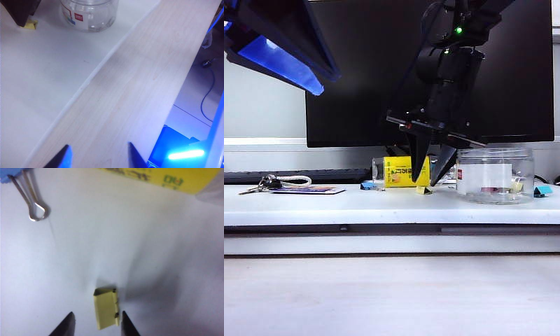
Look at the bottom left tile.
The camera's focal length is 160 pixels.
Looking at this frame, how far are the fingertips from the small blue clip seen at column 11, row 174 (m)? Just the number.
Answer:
0.11
